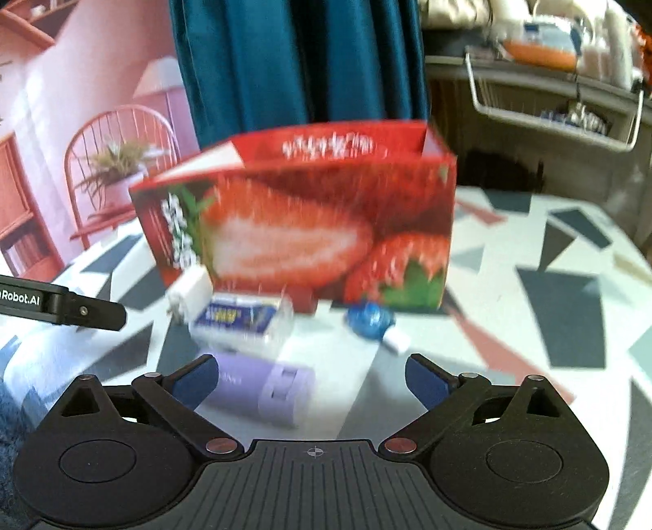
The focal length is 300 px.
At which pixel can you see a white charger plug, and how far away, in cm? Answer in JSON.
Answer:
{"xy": [192, 285], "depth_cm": 27.3}

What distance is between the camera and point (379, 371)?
0.207m

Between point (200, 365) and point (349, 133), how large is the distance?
371 millimetres

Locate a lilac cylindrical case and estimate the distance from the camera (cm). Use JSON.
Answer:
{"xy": [261, 387], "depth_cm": 18.1}

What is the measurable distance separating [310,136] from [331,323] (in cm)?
28.4

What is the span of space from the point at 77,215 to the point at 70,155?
201 millimetres

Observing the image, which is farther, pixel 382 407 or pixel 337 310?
pixel 337 310

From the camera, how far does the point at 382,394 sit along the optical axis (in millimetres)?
191

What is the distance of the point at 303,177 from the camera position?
21.2cm

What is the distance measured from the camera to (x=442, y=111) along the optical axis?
0.777 meters

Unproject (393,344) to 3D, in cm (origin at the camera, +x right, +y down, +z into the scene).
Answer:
(5.9, 4.3, 21.3)

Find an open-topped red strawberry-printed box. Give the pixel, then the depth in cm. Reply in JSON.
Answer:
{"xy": [310, 228], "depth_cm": 23.4}

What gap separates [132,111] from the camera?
0.741 meters

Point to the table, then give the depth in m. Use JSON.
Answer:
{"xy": [550, 309], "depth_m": 0.217}

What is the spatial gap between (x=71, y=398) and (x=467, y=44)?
2.652ft

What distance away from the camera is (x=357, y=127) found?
0.373 m

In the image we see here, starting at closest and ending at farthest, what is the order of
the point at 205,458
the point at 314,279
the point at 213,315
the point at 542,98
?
the point at 205,458 < the point at 213,315 < the point at 314,279 < the point at 542,98

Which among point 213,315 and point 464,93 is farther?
point 464,93

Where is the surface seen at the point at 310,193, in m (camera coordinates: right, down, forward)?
(-0.002, -0.067, 0.217)

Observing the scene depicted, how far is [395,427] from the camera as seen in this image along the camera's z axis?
0.553 feet

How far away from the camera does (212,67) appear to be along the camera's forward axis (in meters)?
0.451

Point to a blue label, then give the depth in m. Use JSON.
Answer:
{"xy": [241, 318], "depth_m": 0.234}
